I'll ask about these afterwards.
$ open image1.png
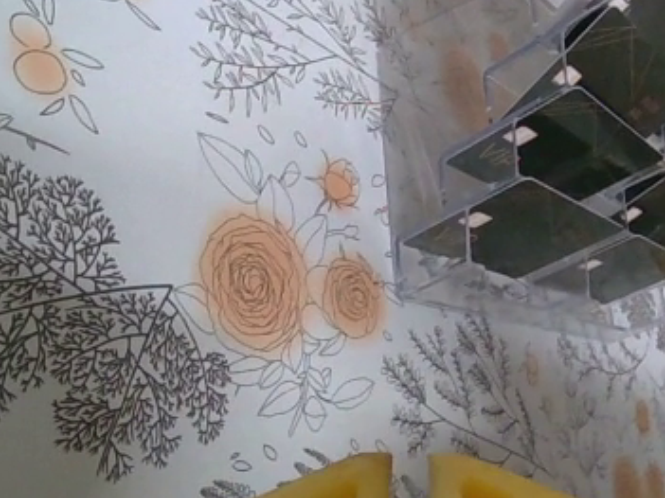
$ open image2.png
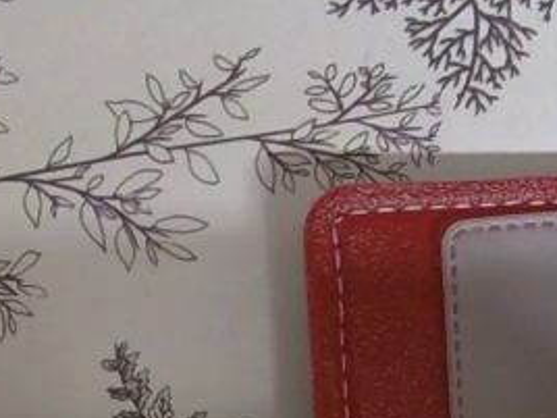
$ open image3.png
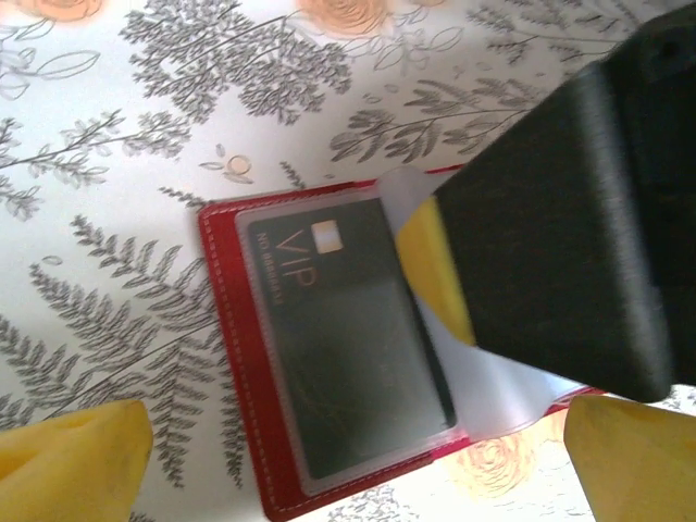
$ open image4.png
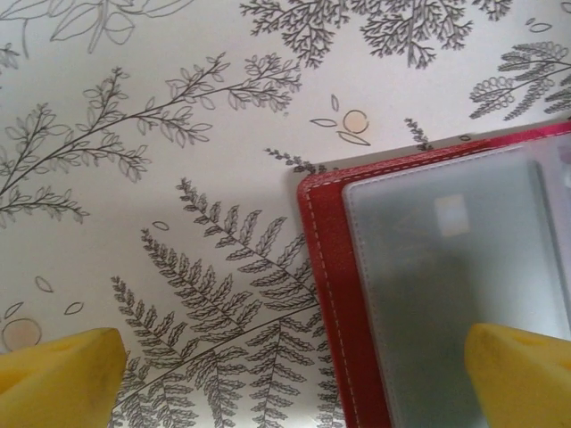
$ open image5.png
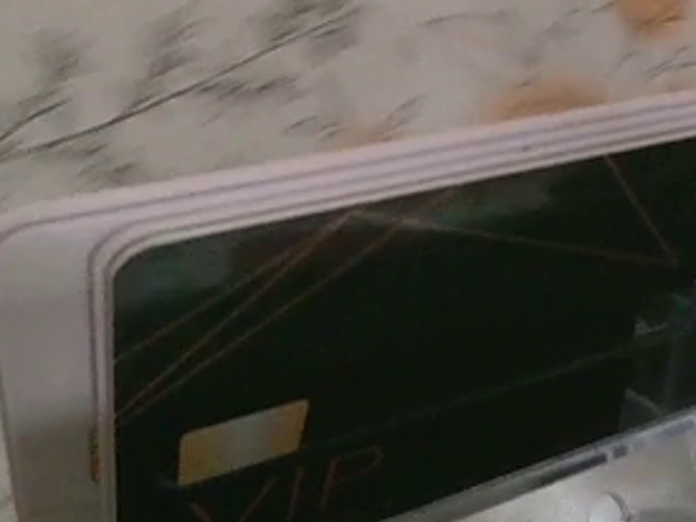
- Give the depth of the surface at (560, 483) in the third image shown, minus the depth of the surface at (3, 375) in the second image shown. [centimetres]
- 6.3 cm
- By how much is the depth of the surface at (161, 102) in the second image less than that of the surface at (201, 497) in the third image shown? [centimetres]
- 2.9 cm
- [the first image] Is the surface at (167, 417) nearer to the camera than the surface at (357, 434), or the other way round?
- The surface at (167, 417)
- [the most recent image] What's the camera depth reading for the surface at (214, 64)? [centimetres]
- 18.4 cm
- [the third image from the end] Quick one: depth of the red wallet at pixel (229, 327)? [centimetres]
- 13.8 cm
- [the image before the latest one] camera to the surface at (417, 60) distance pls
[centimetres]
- 10.5 cm
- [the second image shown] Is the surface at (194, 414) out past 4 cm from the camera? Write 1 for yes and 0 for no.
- 1
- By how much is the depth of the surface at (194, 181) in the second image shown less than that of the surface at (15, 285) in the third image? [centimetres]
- 2.9 cm
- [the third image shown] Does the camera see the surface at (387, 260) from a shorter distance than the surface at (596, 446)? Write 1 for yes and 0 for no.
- 0
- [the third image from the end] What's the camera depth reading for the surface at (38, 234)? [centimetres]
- 13.5 cm
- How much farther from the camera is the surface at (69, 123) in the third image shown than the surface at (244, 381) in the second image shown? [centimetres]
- 4.4 cm
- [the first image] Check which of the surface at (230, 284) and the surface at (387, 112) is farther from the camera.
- The surface at (387, 112)
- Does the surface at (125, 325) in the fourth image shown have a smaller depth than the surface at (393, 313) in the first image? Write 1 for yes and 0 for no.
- 1
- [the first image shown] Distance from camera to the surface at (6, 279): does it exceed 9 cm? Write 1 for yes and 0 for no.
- 1
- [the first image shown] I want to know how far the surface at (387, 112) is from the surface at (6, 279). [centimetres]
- 16.4 cm
